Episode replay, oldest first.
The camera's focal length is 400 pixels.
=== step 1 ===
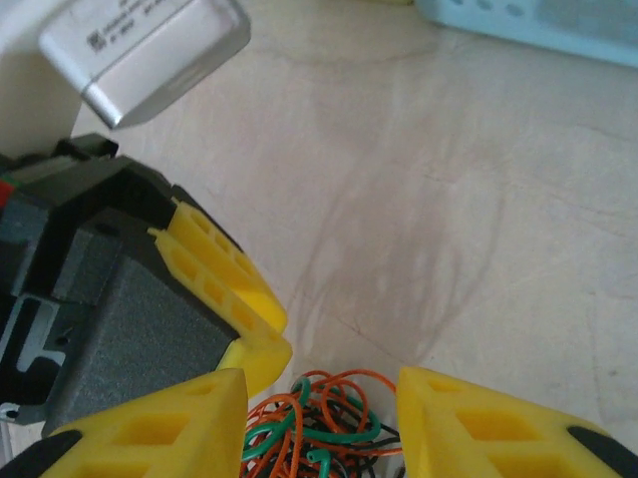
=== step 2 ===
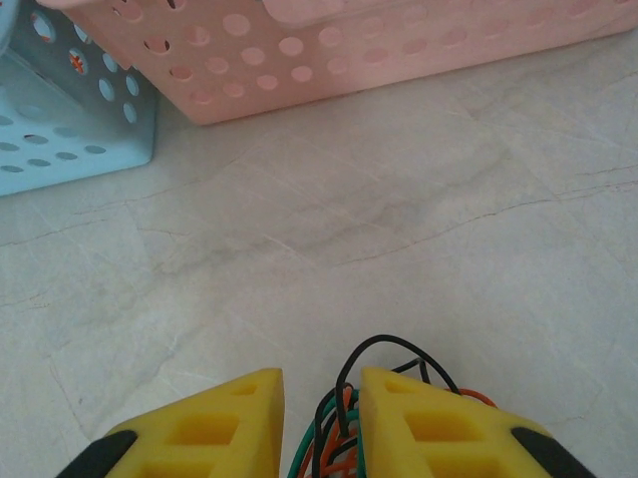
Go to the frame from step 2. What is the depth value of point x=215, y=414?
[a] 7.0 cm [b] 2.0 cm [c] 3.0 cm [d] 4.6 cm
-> [a]
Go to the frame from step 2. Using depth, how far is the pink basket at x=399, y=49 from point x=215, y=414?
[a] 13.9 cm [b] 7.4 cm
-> [a]
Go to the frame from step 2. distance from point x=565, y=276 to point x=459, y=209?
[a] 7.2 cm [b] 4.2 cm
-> [b]
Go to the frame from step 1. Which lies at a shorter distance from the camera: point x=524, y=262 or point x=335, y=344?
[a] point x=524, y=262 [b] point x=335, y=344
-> [a]
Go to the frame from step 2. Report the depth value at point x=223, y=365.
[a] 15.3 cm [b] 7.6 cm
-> [a]
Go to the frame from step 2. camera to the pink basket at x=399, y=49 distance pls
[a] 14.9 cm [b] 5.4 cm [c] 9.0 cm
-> [a]
